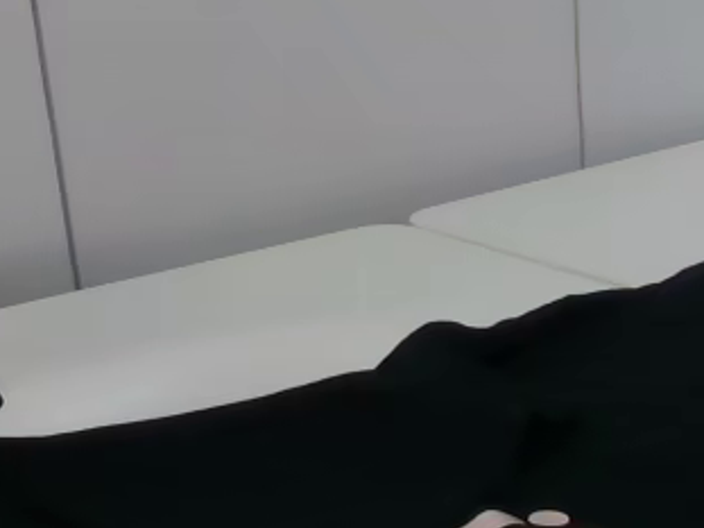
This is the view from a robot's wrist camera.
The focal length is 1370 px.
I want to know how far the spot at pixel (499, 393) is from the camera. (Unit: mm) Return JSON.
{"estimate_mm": 583}
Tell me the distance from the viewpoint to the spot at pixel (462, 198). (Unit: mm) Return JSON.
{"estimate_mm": 1002}
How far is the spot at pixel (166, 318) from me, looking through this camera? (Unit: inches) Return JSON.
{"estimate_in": 29.5}
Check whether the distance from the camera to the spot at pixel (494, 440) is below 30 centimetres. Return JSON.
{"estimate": false}
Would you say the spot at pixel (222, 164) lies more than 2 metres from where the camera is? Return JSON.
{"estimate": false}
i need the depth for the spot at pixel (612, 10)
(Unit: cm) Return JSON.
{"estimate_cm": 101.8}
